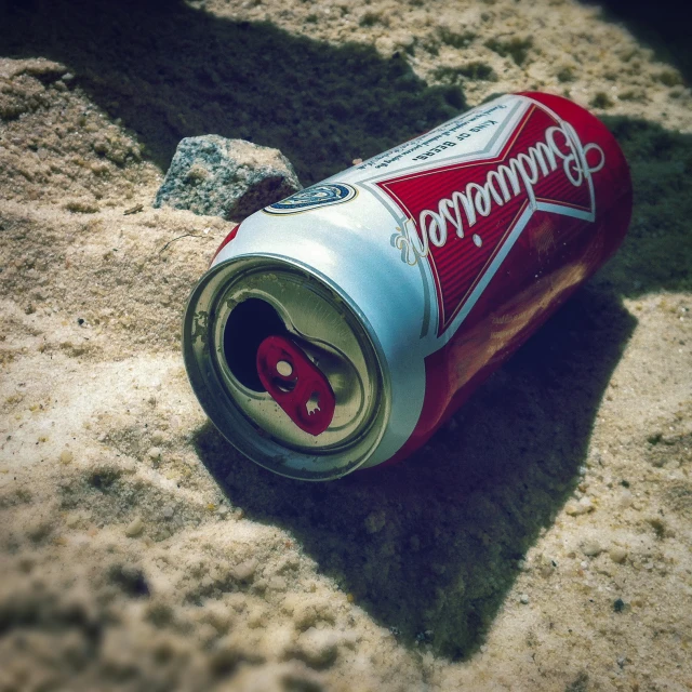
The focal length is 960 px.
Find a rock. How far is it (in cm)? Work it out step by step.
Pixel: (226, 177)
Opposite edges: (163, 181), (296, 175)
Size in the image = √((296 − 163)² + (181 − 175)²) = 133 px
Real size ≈ 4.0 cm
Distance from the camera = focal length × real size ÷ size in the image = 960 × 4.0 ÷ 133 = 28.9 cm
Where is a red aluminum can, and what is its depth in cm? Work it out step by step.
Pixel: (400, 284)
Opposite edges: (212, 417), (611, 135)
Size in the image = √((611 − 212)² + (417 − 135)²) = 489 px
Real size ≈ 11.8 cm
Distance from the camera = focal length × real size ÷ size in the image = 960 × 11.8 ÷ 489 = 23.2 cm
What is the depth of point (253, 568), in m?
0.226
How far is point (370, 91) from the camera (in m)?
0.352
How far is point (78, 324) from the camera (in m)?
0.261
